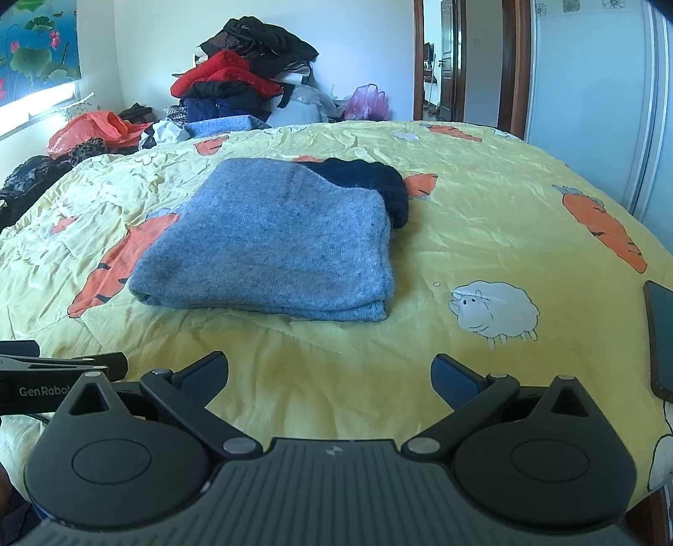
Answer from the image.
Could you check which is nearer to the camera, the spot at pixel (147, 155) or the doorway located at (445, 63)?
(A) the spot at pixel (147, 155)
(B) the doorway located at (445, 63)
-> A
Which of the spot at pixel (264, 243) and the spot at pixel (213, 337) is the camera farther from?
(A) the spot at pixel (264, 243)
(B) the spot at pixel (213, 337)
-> A
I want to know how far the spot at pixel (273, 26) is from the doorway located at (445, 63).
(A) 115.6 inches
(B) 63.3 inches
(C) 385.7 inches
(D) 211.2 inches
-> A
